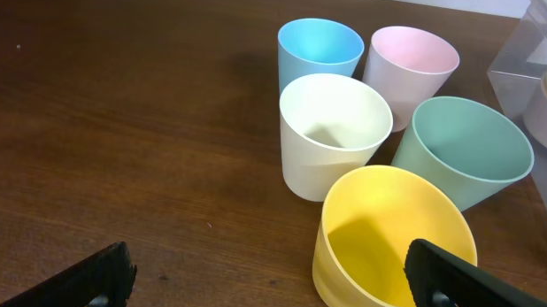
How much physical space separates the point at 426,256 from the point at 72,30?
0.49m

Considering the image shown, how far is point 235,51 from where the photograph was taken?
1.267 ft

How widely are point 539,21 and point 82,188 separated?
18.64 inches

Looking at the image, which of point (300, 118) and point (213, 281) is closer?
point (213, 281)

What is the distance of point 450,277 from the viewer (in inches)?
2.87

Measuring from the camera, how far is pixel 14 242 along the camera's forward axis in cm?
20.9

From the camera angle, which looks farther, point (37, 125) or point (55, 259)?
point (37, 125)

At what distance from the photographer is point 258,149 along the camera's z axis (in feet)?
0.92

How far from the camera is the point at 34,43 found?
1.216ft

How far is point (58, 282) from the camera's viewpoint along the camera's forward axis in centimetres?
6.6

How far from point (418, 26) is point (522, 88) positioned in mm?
205

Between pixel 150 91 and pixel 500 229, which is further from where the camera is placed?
pixel 150 91

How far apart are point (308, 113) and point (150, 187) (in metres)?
0.15

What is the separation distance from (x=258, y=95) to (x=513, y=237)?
273mm

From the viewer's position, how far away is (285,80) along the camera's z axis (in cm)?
26.4

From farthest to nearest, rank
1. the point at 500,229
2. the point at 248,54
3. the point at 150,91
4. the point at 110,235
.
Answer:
the point at 248,54, the point at 150,91, the point at 500,229, the point at 110,235

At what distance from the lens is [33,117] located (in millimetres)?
288

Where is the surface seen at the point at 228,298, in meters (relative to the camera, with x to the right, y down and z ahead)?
(-0.030, 0.099, 0.194)

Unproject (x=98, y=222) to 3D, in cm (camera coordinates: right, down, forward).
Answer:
(-13.7, 5.4, 22.3)

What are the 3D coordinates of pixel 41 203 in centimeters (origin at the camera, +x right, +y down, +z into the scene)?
(-18.8, 4.1, 22.9)

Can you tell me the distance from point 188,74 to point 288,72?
0.506ft

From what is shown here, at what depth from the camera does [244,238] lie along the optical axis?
222 mm

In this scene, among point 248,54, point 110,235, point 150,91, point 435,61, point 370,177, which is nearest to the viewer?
point 370,177
